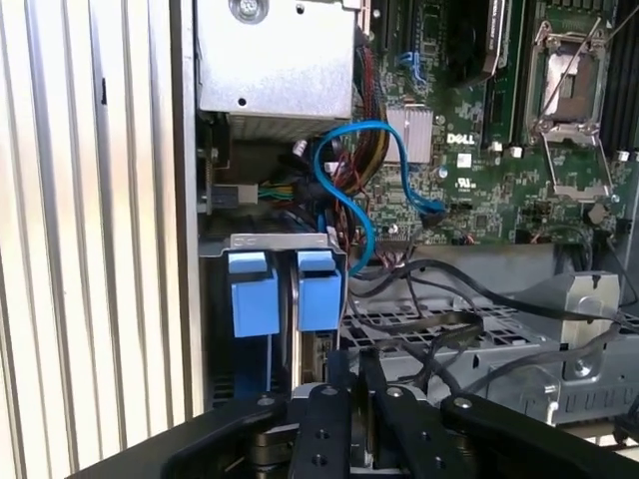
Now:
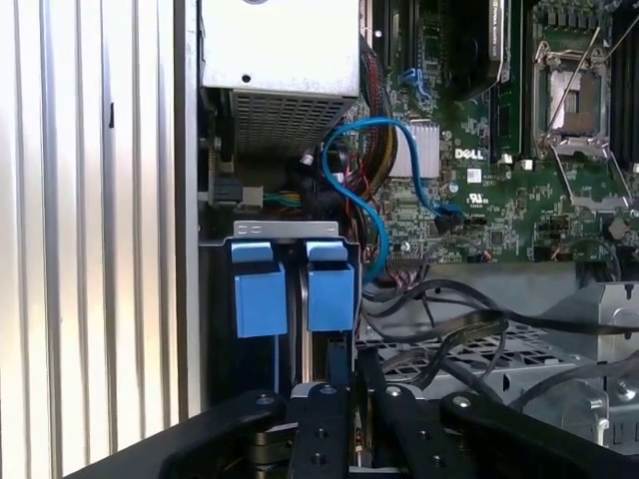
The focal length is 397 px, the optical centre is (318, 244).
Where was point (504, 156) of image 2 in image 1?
[495, 143]
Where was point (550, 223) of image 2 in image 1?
[534, 207]
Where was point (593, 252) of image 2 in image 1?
[571, 236]
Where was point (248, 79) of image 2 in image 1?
[244, 102]
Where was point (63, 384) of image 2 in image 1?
[71, 352]
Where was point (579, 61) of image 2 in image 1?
[580, 44]
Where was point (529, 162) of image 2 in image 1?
[518, 149]
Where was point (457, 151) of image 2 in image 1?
[450, 135]
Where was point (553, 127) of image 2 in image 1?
[546, 112]
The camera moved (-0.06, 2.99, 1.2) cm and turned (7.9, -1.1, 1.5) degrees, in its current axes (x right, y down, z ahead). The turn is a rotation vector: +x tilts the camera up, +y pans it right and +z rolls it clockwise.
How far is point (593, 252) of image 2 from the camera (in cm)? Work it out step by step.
Match in image 1: (571, 236)
Lens distortion: small
Without the rotation = (571, 236) rotated by (-7.9, 1.1, -1.5) degrees = (584, 284)
Shift in y = 284 - 252 = 32 px
Pixels from centre = 284 - 244 = 40 px
Depth = (focal length × move down - pixels from centre × move ahead) / shift = (397 × 2.99 - 40 × 1.2) / 32 = (1187.03 - 48) / 32 = 1139.03 / 32 = 35.6 cm
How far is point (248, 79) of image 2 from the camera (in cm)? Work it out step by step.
Match in image 1: (244, 102)
Lens distortion: small
Without the rotation = (244, 102) rotated by (-7.9, 1.1, -1.5) degrees = (252, 163)
Shift in y = 163 - 79 = 84 px
Pixels from centre = 163 - 244 = -81 px
Depth = (focal length × move down - pixels from centre × move ahead) / shift = (397 × 2.99 - (-81) × 1.2) / 84 = (1187.03 - (-97.2)) / 84 = 1284.23 / 84 = 15.3 cm
